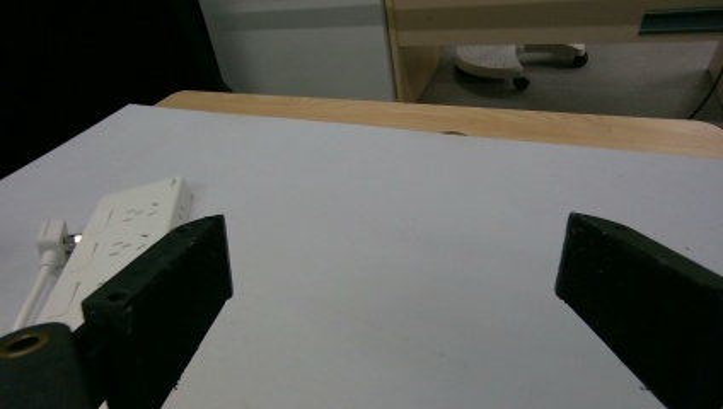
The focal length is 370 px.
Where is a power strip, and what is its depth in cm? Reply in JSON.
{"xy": [138, 213], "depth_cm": 34.0}
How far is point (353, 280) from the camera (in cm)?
27.1
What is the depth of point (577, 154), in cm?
33.4
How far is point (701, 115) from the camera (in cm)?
126.1
